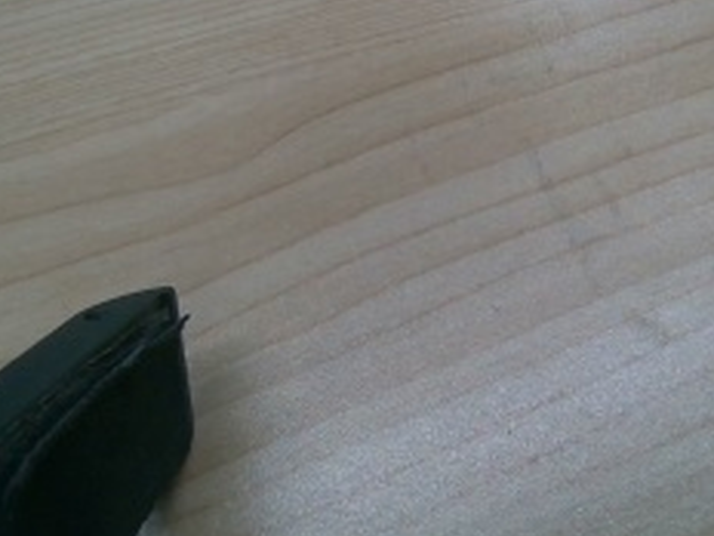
The actual distance between the spot at 343,130 and the spot at 617,192 is close to 5.1 centimetres.
The picture puts the spot at 303,167 at a depth of 12.3 centimetres.
The spot at 343,130 is at a depth of 12.5 centimetres.
From the viewpoint of this photo, the spot at 340,497 is 9.7 centimetres away.
Seen from the camera, the spot at 463,312 lies at a depth of 10.7 centimetres.
